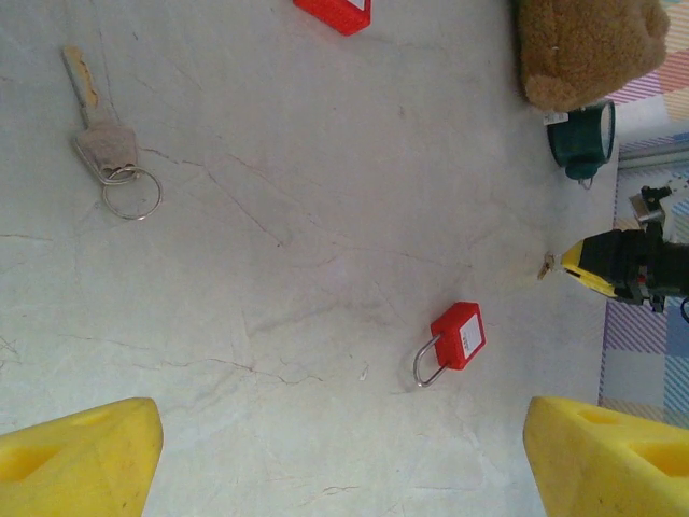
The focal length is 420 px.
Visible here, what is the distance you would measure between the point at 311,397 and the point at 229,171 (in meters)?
0.133

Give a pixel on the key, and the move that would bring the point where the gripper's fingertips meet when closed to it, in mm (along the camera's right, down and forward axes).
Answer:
(547, 265), offset (256, -28, 423)

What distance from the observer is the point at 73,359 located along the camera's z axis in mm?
159

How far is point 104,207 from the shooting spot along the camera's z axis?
0.167 m

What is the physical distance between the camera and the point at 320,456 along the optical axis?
0.248 m

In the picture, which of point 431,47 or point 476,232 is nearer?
point 431,47

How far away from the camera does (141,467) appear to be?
0.281 ft

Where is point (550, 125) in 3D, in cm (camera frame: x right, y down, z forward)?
(26.2, -16.6, 51.9)

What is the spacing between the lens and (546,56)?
0.412 meters

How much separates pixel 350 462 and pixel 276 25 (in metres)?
0.262

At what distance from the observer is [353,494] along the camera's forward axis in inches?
10.56

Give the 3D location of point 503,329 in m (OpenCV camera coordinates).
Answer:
(0.167, 0.070, 0.426)

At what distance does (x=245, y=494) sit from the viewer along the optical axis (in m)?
0.212

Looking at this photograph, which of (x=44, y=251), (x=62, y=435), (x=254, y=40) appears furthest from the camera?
(x=254, y=40)

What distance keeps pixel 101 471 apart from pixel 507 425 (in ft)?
1.444

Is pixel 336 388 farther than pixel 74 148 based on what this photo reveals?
Yes

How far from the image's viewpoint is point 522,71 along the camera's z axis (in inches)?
17.55

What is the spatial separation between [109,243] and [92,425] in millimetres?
110
